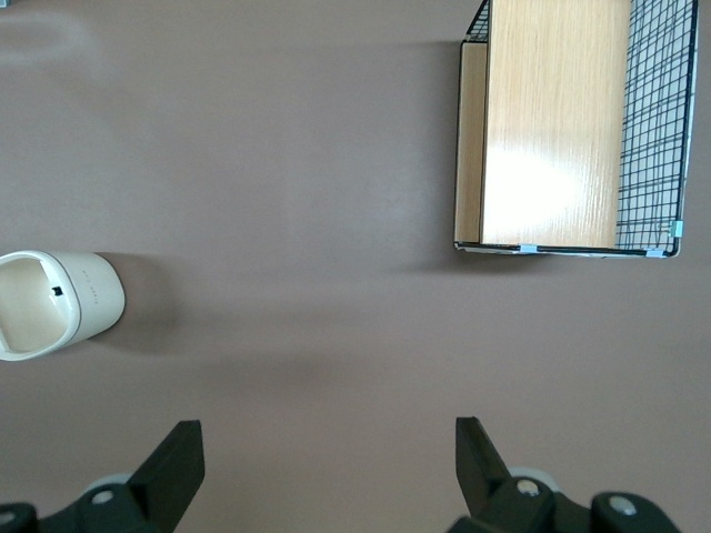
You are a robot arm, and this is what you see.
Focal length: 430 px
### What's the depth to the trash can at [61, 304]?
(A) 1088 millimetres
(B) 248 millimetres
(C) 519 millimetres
C

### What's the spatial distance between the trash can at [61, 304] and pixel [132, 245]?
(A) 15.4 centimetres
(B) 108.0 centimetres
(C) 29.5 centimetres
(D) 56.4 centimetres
A

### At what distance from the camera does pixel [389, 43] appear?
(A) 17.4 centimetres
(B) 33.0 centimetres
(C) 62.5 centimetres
C

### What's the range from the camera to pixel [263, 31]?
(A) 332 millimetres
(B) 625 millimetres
B

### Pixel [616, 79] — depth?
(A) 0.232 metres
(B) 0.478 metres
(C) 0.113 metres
B

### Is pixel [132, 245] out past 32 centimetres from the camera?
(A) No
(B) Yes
B

